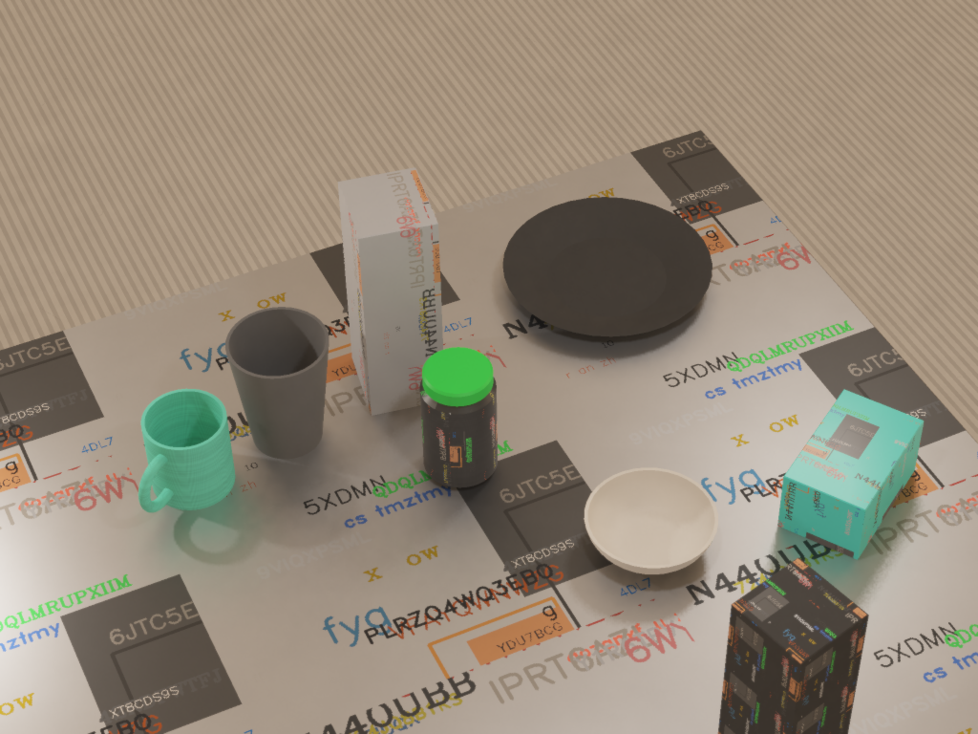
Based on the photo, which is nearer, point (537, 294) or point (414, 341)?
point (414, 341)

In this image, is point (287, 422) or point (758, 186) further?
point (758, 186)

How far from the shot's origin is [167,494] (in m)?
1.811

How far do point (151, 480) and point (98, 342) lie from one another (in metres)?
0.252

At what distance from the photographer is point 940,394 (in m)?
3.221

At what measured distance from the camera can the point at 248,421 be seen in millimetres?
1855

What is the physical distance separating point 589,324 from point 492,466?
20.3 centimetres

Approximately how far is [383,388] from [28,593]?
1.169 ft

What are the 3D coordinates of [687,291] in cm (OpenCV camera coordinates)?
(18.6, -7.0, 199.7)

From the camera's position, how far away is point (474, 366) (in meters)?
1.782

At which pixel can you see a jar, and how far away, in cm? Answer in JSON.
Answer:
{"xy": [458, 417], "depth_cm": 177.3}

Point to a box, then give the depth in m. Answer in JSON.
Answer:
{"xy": [849, 473], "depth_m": 1.762}

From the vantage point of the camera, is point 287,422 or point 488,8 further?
point 488,8

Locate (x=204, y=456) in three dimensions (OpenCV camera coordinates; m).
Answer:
(-0.239, 0.075, 1.788)

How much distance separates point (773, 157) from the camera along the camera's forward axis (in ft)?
11.919

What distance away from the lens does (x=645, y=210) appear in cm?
207.6

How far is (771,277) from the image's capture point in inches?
79.91

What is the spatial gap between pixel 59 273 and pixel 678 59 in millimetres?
1181

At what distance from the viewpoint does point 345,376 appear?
1.942m
